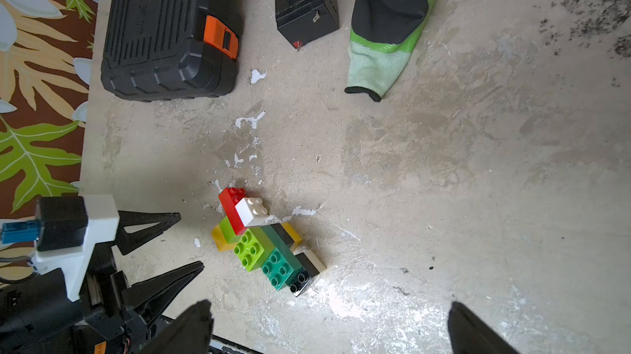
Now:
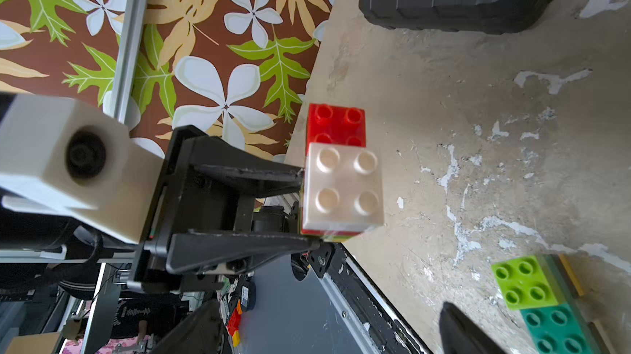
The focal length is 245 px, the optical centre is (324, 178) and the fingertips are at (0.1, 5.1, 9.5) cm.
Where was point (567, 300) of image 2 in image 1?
[277, 245]
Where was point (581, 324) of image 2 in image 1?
[286, 255]
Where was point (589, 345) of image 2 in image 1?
[291, 265]
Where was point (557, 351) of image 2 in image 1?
[280, 280]
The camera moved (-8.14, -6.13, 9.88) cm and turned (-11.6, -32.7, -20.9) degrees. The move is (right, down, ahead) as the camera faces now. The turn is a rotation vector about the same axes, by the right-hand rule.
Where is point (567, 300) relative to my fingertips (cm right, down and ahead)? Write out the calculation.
Match in image 1: (277, 245)
Lens distortion: small
Without the rotation = (277, 245) rotated by (11.6, 32.7, 20.9) degrees = (406, 200)
Shift in x = 406 − 567 = -161 px
Pixels from centre = 406 − 324 = 82 px
Depth = (focal length × move right − pixels from centre × move ahead) / shift = (245 × (-8.14) − 82 × 9.88) / (-161) = (-1994.3 − 810.16) / (-161) = -2804.46 / (-161) = 17.4 cm
Right of the camera ≈ 17.4 cm
Down from the camera ≈ 8.1 cm
Offset = (right, down, depth) − fingertips = (17.4, 8.1, 17.4) − (0.1, 5.1, 9.5) = (17.3, 3.0, 7.9) cm
Would the fingertips close on that exact spot? no
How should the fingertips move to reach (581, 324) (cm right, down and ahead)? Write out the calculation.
Match in image 1: (286, 255)
Lens distortion: small
Without the rotation = (286, 255) rotated by (11.6, 32.7, 20.9) degrees = (411, 213)
Shift in x = 411 − 581 = -170 px
Pixels from centre = 411 − 324 = 87 px
Depth = (focal length × move right − pixels from centre × move ahead) / shift = (245 × (-8.14) − 87 × 9.88) / (-170) = (-1994.3 − 859.56) / (-170) = -2853.86 / (-170) = 16.8 cm
Right of the camera ≈ 17.7 cm
Down from the camera ≈ 9.4 cm
Offset = (right, down, depth) − fingertips = (17.7, 9.4, 16.8) − (0.1, 5.1, 9.5) = (17.6, 4.3, 7.3) cm
Would the fingertips close on that exact spot? no
